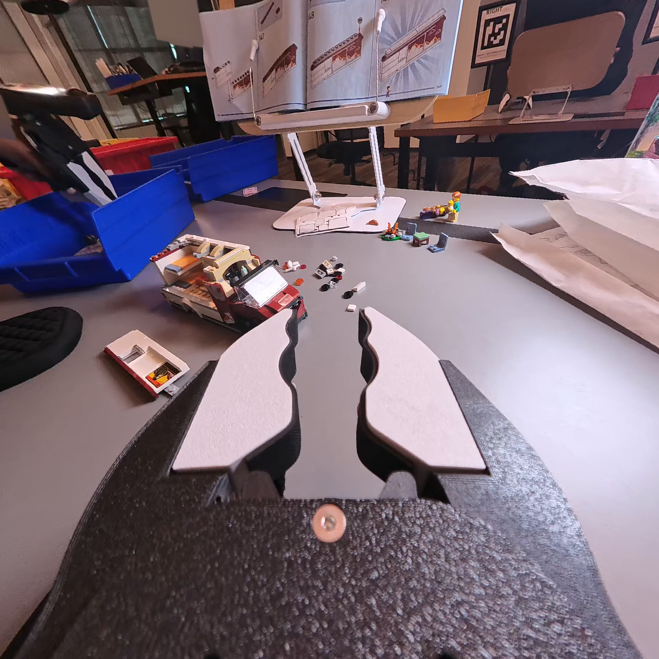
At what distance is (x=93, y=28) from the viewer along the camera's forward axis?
4.603 meters

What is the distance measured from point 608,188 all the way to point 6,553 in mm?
523

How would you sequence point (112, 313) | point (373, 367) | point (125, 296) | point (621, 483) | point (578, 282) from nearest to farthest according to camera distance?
1. point (373, 367)
2. point (621, 483)
3. point (578, 282)
4. point (112, 313)
5. point (125, 296)

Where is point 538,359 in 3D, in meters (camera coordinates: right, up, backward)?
(0.169, -0.024, -0.223)

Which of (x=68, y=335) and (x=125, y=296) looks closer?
(x=68, y=335)

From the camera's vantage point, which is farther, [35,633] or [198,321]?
[198,321]

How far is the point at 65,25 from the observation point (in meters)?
4.428

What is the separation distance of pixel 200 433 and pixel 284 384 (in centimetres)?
2.5

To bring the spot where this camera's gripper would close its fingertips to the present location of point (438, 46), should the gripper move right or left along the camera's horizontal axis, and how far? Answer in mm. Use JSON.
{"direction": "right", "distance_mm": 121}

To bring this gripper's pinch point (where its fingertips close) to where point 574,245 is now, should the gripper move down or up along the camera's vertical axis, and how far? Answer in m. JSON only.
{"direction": "up", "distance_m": 0.091}

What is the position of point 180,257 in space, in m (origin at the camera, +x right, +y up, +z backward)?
(-0.185, 0.089, -0.342)

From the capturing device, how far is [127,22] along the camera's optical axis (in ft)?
15.654

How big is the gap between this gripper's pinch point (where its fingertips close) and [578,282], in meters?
0.271

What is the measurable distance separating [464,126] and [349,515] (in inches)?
68.88

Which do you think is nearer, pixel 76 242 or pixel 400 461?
pixel 400 461

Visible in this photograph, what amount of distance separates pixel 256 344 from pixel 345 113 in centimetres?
39.4

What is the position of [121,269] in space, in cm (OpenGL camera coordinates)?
(-30.2, 8.8, -40.2)

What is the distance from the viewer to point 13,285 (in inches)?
16.41

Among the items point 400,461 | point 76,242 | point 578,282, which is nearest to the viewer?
point 400,461

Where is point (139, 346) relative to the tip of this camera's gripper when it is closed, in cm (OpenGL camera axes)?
(-19.5, -2.5, -13.9)

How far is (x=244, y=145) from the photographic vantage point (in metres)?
0.721

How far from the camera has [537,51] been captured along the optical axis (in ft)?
3.748

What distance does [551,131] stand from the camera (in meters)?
1.148

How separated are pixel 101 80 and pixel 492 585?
7.513 metres

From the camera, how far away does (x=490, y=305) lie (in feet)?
0.913

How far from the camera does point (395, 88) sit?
0.336 meters

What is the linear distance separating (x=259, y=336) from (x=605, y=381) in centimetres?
24.9
